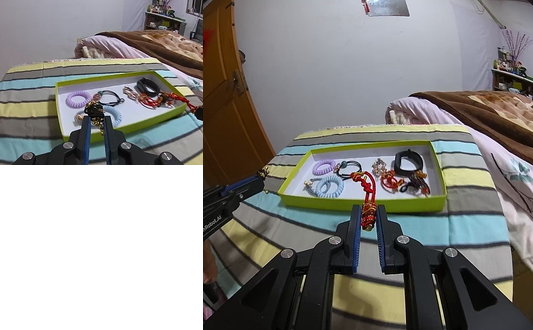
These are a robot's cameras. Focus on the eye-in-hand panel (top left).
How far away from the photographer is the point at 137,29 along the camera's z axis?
2.220 metres

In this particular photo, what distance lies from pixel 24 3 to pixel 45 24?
1.020 ft

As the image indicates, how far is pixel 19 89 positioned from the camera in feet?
1.004

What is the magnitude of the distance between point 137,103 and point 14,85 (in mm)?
330

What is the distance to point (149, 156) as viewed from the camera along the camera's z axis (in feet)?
0.214

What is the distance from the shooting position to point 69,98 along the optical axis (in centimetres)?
28.7

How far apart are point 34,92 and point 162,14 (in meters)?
2.608

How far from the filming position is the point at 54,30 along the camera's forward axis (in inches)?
47.69

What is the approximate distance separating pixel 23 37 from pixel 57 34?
362 mm

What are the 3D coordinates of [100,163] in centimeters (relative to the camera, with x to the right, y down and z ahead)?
(-0.1, 12.3, 17.7)

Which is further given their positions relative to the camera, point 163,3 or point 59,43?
point 163,3

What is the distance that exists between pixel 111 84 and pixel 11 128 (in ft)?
0.843

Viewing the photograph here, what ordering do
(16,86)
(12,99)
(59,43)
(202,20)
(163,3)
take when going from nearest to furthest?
(12,99)
(16,86)
(59,43)
(202,20)
(163,3)

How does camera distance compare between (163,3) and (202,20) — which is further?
(163,3)

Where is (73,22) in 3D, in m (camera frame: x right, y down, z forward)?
(-0.295, -0.652, 1.317)

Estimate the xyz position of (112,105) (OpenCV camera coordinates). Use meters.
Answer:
(0.023, 0.048, 0.281)

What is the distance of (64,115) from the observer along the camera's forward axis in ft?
0.825

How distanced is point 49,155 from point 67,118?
7.48 inches

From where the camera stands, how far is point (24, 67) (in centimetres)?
40.3

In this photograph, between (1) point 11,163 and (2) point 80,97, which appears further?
(2) point 80,97

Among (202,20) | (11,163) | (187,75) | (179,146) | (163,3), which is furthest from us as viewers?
(163,3)

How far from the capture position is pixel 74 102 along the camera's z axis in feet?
0.926

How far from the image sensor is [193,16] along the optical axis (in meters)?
1.865
